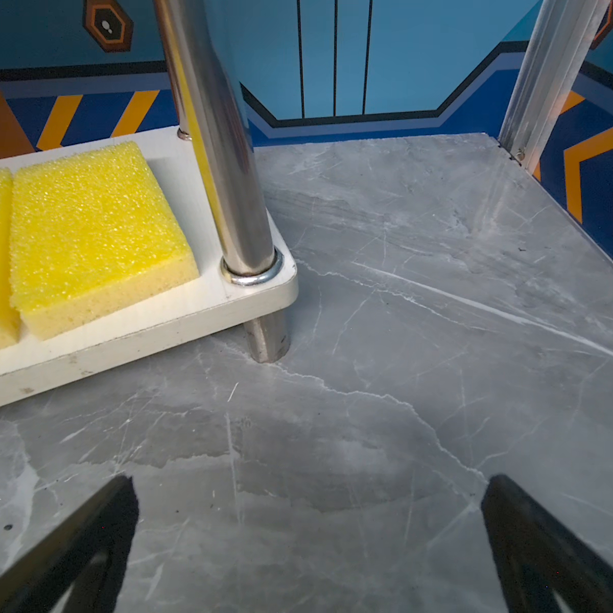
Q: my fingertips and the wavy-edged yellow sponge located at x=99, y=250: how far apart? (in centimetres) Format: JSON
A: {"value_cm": 12.7}
